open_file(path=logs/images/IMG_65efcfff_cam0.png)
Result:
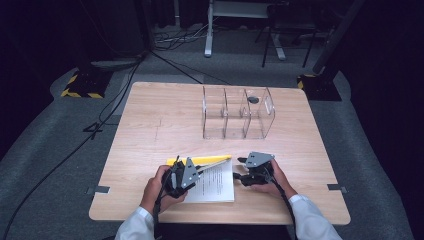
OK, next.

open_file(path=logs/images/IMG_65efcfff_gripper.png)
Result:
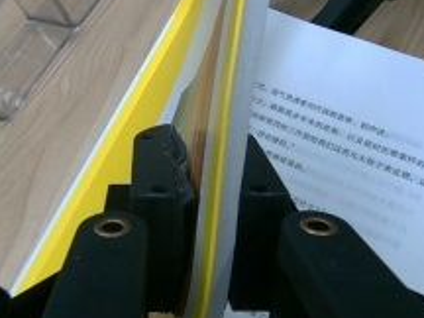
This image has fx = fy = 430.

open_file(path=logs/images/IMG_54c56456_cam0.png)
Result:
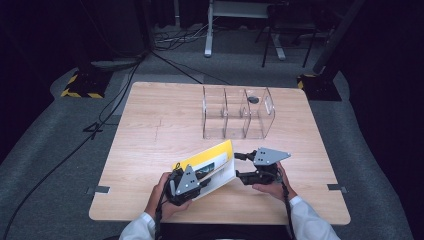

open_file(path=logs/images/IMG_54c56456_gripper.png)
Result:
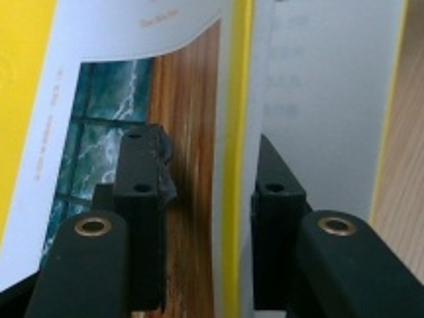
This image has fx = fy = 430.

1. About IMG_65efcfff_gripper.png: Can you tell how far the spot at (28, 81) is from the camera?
265 mm.
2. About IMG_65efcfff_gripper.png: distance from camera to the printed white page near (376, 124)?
177 mm.
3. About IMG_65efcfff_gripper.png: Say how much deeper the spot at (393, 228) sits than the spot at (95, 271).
107 mm.
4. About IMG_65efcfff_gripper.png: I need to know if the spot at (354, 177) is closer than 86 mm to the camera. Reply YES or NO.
NO.
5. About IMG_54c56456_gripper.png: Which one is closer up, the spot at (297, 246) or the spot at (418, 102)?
The spot at (297, 246).
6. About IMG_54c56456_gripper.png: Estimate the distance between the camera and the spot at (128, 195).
80 mm.
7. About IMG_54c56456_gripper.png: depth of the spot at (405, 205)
198 mm.
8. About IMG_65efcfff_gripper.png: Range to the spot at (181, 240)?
82 mm.
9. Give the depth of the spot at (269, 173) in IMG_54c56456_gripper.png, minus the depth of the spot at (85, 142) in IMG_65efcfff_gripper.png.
-143 mm.
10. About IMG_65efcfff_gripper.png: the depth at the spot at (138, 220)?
76 mm.
